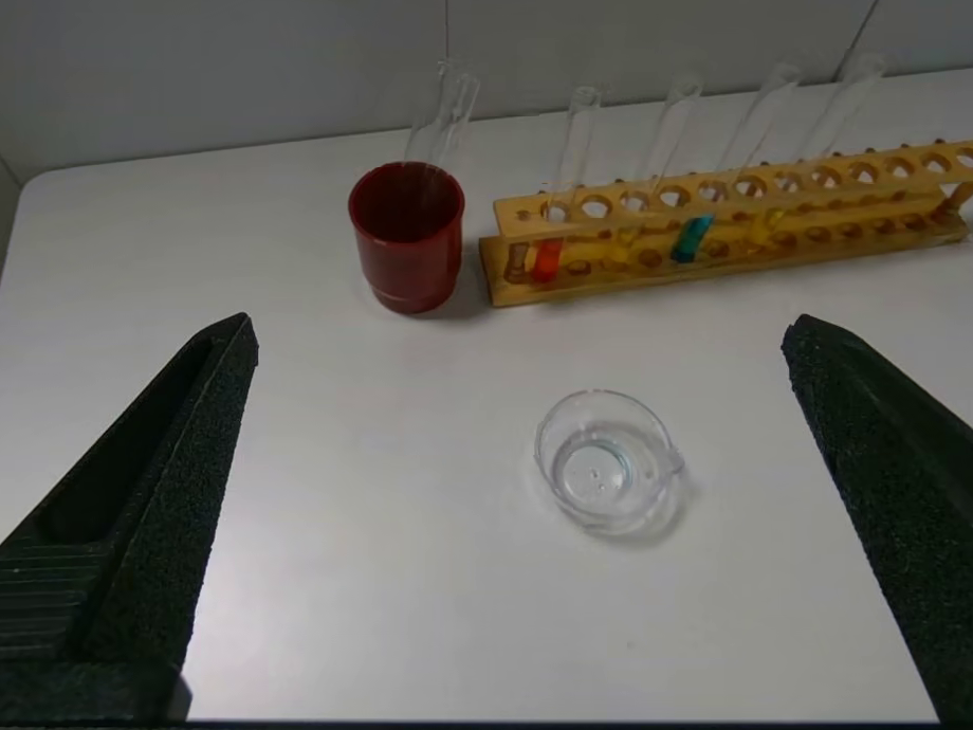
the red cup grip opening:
7.2cm.
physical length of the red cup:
11.2cm.
